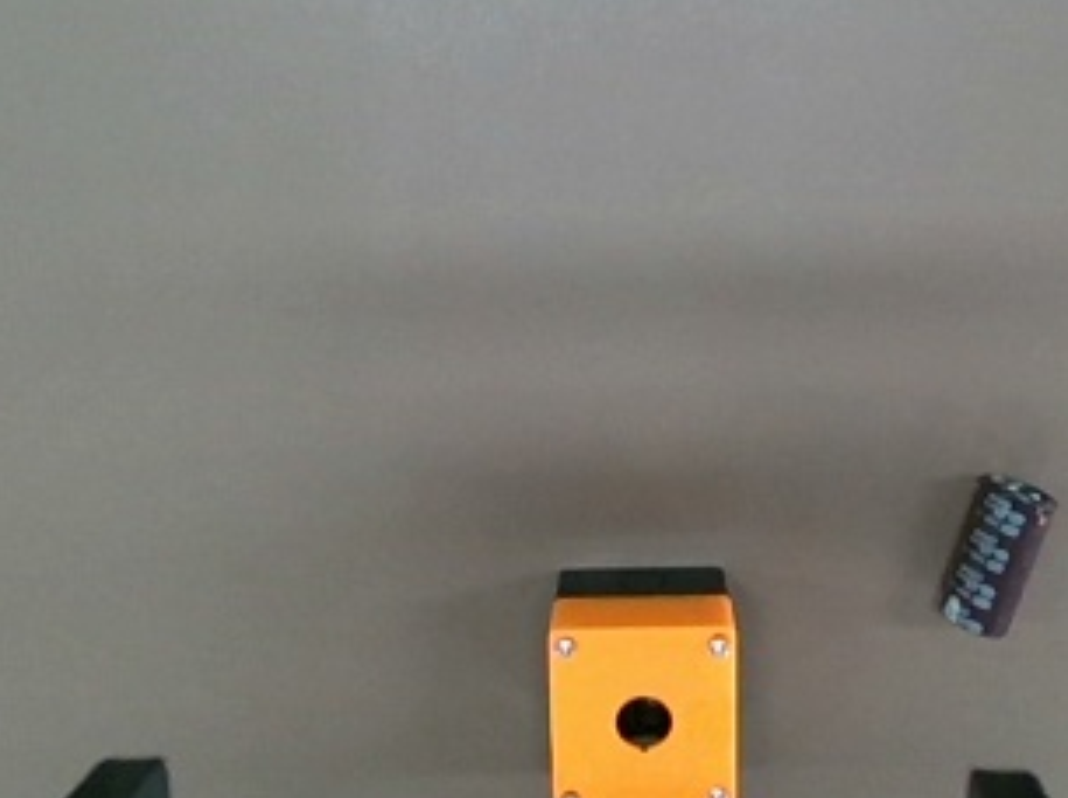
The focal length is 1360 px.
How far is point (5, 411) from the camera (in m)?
0.555
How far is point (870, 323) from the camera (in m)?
0.557
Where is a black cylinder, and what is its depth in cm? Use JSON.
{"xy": [999, 554], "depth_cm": 55.3}
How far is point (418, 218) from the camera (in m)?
0.544
